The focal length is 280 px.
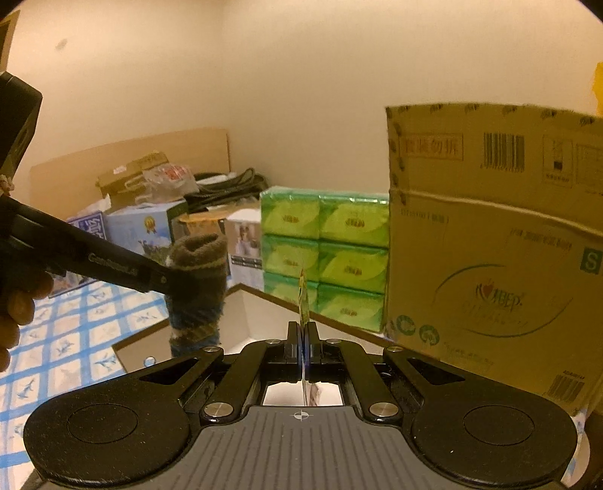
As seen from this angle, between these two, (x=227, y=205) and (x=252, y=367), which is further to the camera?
(x=227, y=205)

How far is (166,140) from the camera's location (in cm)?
150.0

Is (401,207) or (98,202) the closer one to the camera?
(401,207)

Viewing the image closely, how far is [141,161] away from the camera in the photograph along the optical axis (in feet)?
4.29

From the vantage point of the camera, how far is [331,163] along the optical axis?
1.19 m

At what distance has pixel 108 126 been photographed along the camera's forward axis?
1.25 m

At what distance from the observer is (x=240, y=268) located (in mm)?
689

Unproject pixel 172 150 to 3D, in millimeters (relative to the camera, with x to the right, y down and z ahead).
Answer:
(-802, -684, 1541)

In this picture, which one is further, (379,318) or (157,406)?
(379,318)

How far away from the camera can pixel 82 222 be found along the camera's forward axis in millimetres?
708

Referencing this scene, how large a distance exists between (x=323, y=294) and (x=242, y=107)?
4.833 ft

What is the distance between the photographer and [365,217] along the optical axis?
46.8cm

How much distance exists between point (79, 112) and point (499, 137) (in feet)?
6.25

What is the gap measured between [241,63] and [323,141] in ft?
2.88

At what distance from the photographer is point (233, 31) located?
1.39m

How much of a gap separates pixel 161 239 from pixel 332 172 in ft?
2.52

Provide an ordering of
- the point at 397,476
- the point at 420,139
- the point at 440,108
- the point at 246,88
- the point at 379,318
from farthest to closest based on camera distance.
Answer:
1. the point at 246,88
2. the point at 379,318
3. the point at 420,139
4. the point at 440,108
5. the point at 397,476

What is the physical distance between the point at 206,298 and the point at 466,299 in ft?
1.12

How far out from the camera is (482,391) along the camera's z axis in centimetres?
5.6

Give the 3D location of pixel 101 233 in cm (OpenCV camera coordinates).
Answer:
(-66.2, -8.8, 76.8)

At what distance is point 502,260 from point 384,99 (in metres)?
0.85

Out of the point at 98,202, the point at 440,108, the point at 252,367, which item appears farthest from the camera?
the point at 98,202

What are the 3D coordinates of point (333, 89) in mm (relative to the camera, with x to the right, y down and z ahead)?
(141, -725, 1045)
